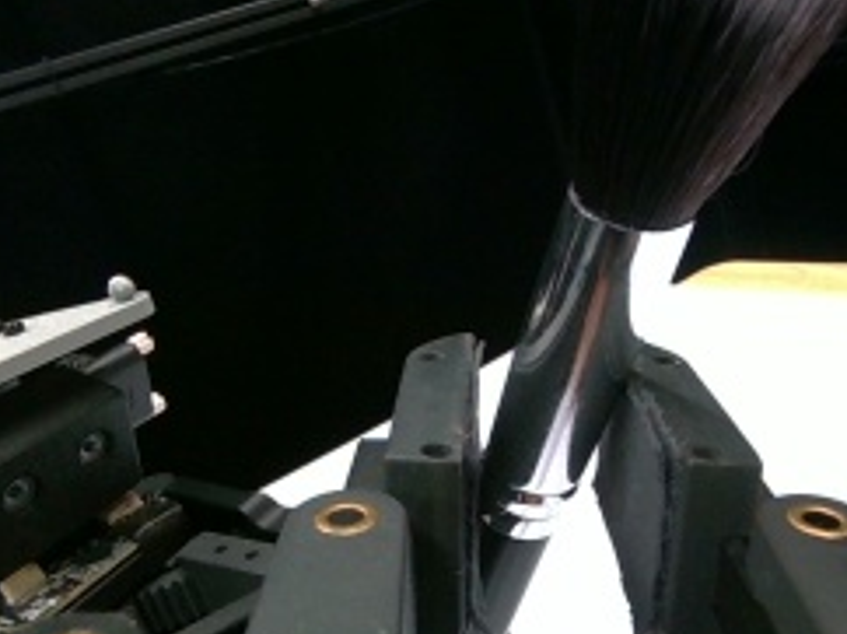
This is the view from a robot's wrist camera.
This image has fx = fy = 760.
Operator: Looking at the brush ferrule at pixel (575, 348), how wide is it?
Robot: 1.3 centimeters
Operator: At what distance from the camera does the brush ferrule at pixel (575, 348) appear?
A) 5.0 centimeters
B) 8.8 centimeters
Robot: B
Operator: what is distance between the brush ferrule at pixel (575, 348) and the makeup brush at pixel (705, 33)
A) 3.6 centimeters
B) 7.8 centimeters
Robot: A
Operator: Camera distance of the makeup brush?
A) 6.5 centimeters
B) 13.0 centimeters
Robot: A
